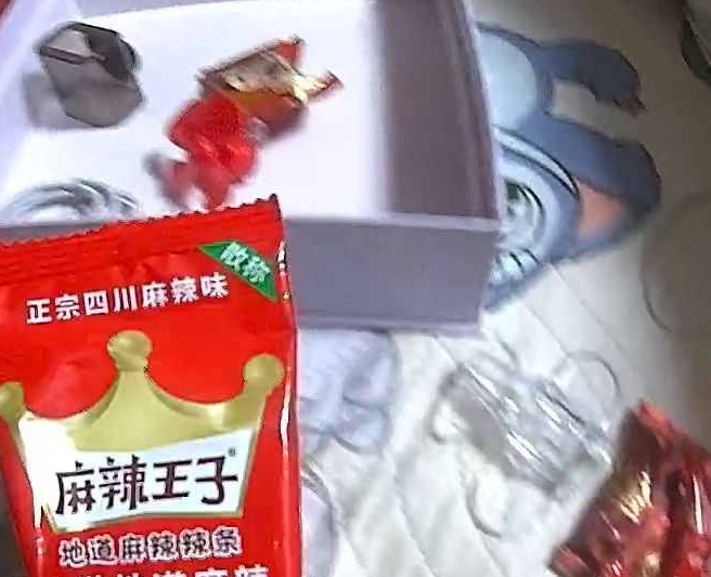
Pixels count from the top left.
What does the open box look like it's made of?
It looks like stiff cardboard with a pale finish.
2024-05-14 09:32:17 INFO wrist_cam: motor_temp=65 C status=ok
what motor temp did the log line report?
65 C
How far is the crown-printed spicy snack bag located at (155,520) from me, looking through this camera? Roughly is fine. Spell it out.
Ninety-five millimetres.
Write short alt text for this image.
A red snack packet with a gold crown is seen close up beside an open pale box holding small items, on a light quilted surface.
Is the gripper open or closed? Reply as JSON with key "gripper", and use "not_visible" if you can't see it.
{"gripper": "not_visible"}
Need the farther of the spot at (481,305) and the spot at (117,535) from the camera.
The spot at (481,305).
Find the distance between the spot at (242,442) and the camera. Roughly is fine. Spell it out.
One hundred millimetres.
